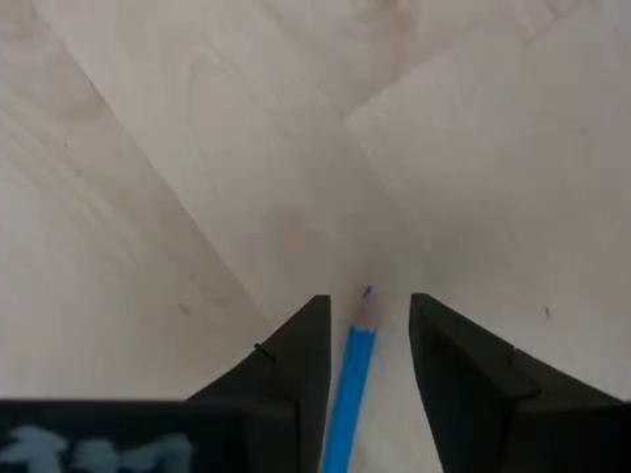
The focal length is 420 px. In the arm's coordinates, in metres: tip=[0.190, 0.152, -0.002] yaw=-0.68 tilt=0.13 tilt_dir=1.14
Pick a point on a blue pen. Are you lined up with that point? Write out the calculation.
Blue pen: pixel (350, 393)
Going straight down, the gripper lands at: (367, 296)
Error right in the picture ≈ -0.004 m
Error up in the picture ≈ -0.028 m
Picture right, in the arm's axes = (cos(yaw), sin(yaw)) = (cos(-0.68), sin(-0.68)) = (0.778, -0.629)
Picture up, in the arm's axes = (-sin(yaw), cos(yaw)) = (0.629, 0.778)
Move = error right * picture right + error up * picture up = -0.004 * (0.778, -0.629) + (-0.028) * (0.629, 0.778) = (-0.021, -0.019) m
Goal = tip + move = (0.190, 0.152) + (-0.021, -0.019) = (0.169, 0.133) m
Distance to move = sqrt((-0.021)^2 + (-0.019)^2) = 0.028 m
Lined up (within 0.02 m)? 0.028 >= 0.02, so no
